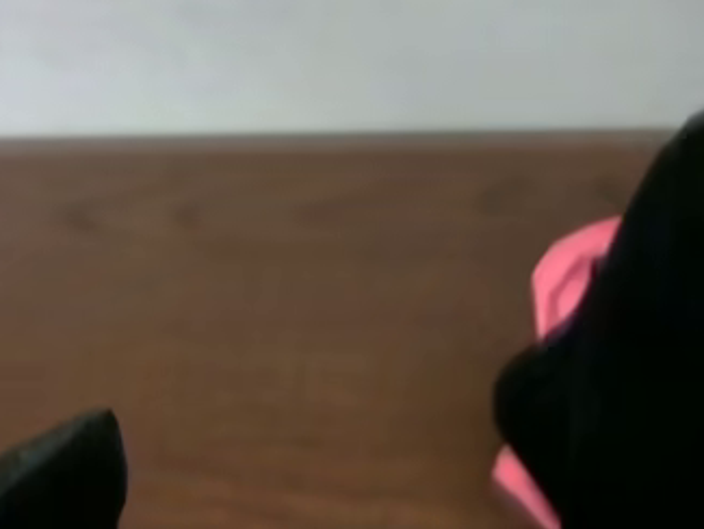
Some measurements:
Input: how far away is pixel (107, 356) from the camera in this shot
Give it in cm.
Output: 49 cm
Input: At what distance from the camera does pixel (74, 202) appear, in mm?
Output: 612 mm
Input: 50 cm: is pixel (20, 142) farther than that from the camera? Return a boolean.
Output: True
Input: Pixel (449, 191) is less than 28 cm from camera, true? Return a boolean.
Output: False
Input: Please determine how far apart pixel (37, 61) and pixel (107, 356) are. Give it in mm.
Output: 288 mm
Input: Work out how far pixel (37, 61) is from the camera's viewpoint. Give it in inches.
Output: 25 in
